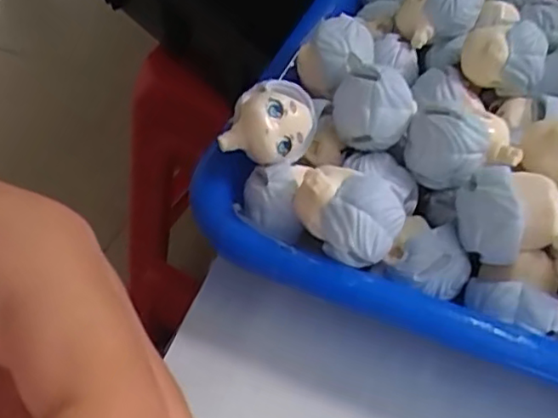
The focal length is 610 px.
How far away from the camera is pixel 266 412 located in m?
0.161

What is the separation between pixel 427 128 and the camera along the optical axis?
0.171 meters

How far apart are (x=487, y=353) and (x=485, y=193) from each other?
39 millimetres

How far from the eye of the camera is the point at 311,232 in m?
0.163

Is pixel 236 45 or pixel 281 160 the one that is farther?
pixel 236 45

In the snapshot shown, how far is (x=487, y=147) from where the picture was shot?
16.8 cm

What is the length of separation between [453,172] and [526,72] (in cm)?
5.7

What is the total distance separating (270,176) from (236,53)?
0.417 meters

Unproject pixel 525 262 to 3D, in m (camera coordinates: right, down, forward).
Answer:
(0.063, 0.014, 0.161)

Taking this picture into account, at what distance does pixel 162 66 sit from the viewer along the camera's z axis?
69.1 centimetres

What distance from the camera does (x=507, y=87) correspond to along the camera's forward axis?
8.18 inches

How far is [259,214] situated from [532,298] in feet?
0.240

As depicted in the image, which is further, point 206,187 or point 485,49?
point 485,49

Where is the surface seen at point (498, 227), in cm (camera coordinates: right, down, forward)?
(5.2, 0.4, 15.0)

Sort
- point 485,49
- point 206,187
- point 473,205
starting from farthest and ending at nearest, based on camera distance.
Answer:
point 485,49, point 206,187, point 473,205

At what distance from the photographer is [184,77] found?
0.661 m

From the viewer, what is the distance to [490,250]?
154 millimetres

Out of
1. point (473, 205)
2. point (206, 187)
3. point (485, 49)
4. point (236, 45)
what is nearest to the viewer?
point (473, 205)

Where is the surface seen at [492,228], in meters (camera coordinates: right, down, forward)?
(0.052, 0.005, 0.150)

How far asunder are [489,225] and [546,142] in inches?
1.43

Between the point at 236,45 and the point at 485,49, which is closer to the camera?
the point at 485,49

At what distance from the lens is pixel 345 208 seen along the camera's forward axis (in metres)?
0.153

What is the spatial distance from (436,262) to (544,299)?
0.027 metres
